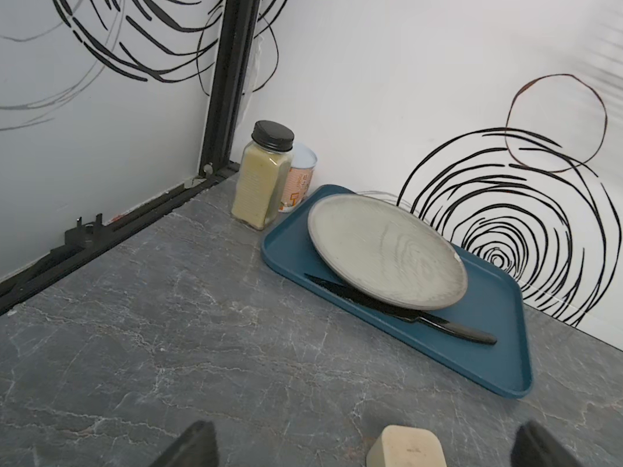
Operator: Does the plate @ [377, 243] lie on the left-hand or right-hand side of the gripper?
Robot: Right, judging by the image.
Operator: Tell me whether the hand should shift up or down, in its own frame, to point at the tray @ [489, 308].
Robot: Move down.
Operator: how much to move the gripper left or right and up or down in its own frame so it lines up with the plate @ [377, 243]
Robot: Go 1.2 cm right and 16.4 cm down.
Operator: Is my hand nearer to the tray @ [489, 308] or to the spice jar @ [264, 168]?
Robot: The spice jar sits closer.
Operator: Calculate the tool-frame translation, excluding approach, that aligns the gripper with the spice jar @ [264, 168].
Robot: Move 10.7 cm left and 5.7 cm down.
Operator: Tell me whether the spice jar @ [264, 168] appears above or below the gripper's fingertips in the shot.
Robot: In the shot, the spice jar @ [264, 168] is above the gripper's fingertips.
